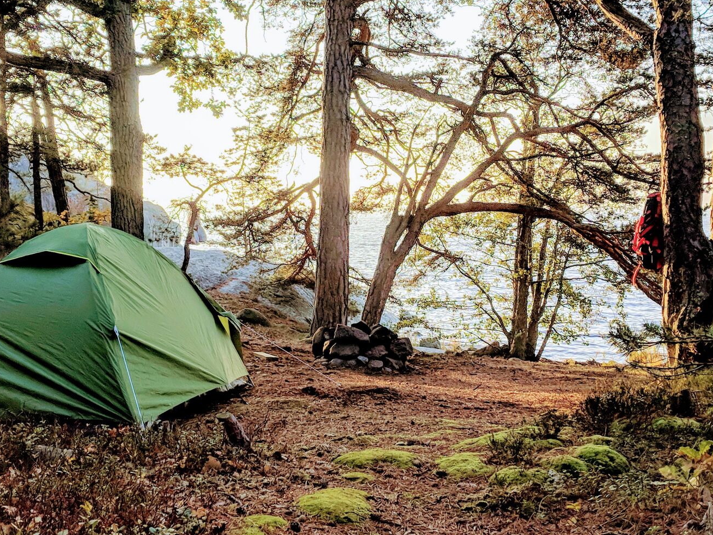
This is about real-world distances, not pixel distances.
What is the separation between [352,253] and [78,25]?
2250 cm

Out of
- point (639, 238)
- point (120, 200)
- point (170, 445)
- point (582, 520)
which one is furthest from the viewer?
point (120, 200)

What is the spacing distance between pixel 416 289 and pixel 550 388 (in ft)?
31.5

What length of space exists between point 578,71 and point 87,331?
10.8 meters

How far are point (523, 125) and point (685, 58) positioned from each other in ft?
16.7

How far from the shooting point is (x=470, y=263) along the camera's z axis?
16.2 metres

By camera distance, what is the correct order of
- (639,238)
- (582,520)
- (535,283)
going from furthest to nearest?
(535,283) → (639,238) → (582,520)

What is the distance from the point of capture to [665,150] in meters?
7.30

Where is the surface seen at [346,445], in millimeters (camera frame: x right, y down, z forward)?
(-116, 1799, 5762)

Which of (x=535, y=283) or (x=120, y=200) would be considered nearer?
(x=120, y=200)

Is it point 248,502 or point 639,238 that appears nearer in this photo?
point 248,502

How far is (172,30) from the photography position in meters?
12.1

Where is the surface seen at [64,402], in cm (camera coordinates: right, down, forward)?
(-310, 143, 575)

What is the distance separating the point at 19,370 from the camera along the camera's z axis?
586 cm

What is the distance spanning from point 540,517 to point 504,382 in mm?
6190

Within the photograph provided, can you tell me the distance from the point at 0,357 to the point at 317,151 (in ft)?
29.0

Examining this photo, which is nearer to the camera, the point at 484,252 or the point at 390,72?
the point at 390,72

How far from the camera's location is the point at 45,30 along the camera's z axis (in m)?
10.3

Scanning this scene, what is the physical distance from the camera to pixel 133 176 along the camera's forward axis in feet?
34.1

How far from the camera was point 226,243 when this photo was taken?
13.1 metres

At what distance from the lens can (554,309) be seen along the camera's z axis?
664 inches

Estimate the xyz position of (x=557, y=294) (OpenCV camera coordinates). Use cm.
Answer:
(546, 73, 1613)

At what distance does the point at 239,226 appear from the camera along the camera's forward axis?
13128 mm
